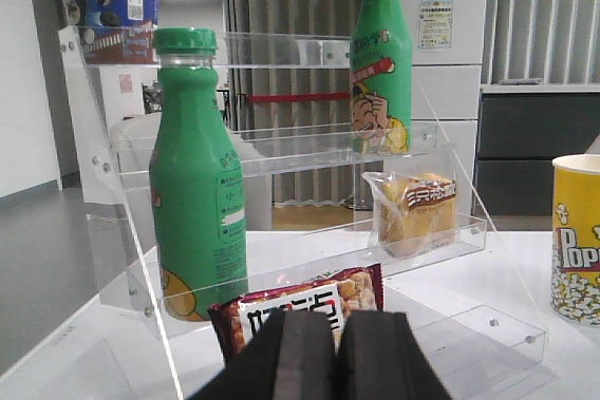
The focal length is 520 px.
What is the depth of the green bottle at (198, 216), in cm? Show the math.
Physical size ≈ 20.1 cm
Edge pixels: (185, 29), (206, 318)
Apparent size = √((206 − 185)² + (318 − 29)²) = 290 px
Depth = focal length × physical size ÷ apparent size = 520 × 20.1 ÷ 290 = 36.0 cm
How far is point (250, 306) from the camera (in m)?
0.36
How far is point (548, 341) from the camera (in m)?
0.56
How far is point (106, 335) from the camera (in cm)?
57.9
